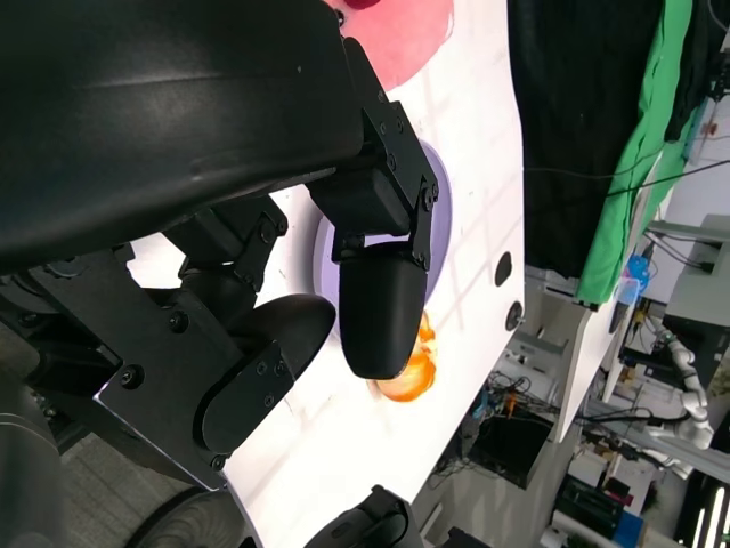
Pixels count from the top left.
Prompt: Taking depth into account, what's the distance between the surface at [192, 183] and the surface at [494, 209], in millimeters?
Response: 608

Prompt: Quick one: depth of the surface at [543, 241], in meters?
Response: 1.042

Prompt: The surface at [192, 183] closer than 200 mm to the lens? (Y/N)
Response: Y.

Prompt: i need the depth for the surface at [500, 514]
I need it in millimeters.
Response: 4194

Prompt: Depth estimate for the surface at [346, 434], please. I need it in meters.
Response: 0.477

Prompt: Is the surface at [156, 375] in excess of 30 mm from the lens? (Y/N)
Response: Y.

